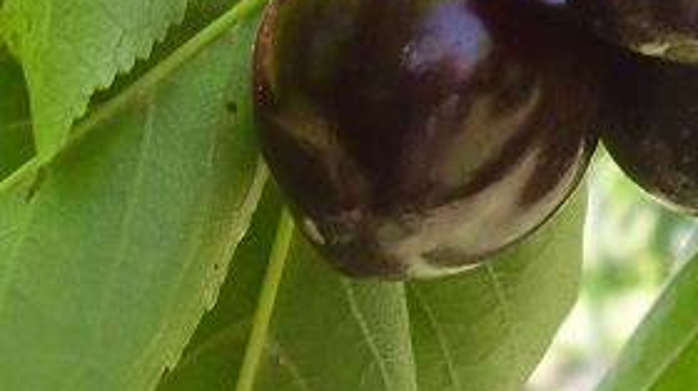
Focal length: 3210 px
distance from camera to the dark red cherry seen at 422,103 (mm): 217
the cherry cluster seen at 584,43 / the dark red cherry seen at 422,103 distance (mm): 15
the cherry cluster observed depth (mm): 227
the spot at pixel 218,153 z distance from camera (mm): 237
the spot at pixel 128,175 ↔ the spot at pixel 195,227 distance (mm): 6
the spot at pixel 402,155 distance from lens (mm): 217
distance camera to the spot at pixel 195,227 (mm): 233
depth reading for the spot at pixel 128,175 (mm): 234
